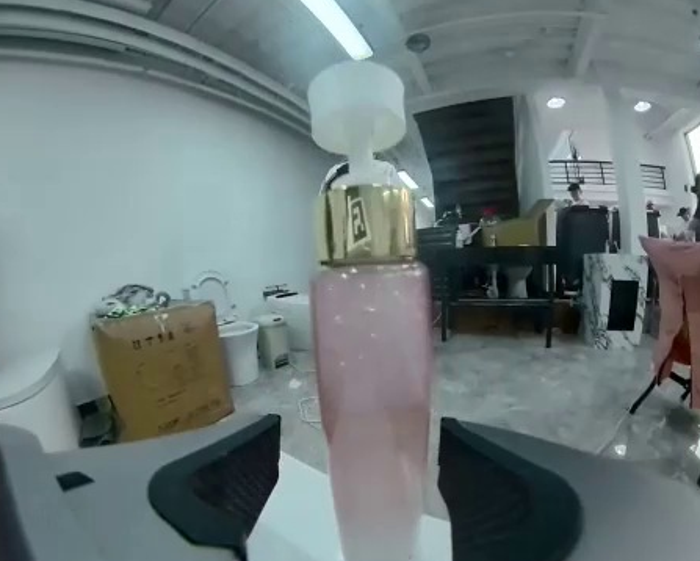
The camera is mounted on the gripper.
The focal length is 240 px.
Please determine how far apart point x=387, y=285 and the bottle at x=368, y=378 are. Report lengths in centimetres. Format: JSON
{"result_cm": 4}
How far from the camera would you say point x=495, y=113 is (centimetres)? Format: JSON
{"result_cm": 257}
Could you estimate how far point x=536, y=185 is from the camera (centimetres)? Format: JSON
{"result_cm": 238}
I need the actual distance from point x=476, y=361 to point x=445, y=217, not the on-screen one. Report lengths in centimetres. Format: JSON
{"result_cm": 250}
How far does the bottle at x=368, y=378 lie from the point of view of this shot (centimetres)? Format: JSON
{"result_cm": 8}
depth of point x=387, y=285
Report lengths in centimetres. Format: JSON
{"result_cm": 8}
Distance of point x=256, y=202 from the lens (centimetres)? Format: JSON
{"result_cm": 241}
